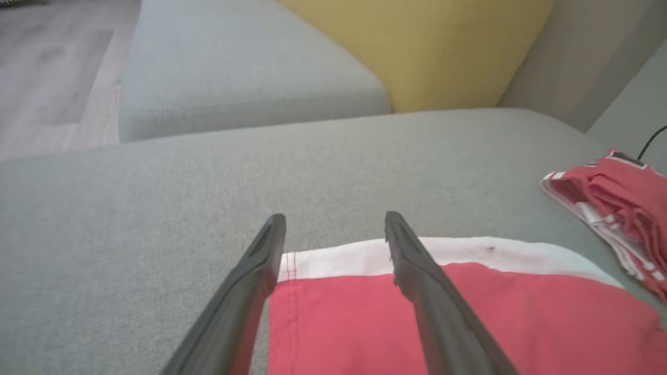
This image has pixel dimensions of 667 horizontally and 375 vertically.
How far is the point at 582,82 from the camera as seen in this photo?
54.7 centimetres

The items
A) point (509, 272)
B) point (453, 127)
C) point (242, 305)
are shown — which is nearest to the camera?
point (242, 305)

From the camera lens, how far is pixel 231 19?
0.68m

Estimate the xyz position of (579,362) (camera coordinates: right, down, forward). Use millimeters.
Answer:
(156, 104, 150)

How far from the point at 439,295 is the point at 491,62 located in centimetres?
67.9

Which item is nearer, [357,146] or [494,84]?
[357,146]

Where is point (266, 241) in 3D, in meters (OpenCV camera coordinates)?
(-0.023, 0.015, 0.088)

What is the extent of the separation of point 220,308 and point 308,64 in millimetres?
582

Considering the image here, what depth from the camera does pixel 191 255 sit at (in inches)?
7.44

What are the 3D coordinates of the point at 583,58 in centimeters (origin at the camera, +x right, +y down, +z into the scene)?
(55.7, -31.4, 53.4)

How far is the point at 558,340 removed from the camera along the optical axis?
0.16 metres

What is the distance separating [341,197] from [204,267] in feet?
0.43

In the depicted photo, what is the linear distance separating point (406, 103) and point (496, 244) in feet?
1.67

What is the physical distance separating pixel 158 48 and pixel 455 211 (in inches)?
25.66

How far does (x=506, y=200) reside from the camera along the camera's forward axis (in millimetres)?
278

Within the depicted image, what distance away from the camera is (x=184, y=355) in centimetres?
5.2

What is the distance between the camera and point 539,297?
0.595ft

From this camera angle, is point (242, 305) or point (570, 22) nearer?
point (242, 305)

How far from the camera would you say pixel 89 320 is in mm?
151

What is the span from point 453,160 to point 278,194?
0.731ft

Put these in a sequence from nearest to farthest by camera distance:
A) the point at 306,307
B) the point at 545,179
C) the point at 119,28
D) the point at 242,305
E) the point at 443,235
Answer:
the point at 242,305 < the point at 306,307 < the point at 443,235 < the point at 545,179 < the point at 119,28

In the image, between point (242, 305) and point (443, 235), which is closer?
point (242, 305)

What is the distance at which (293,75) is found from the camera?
0.51 metres
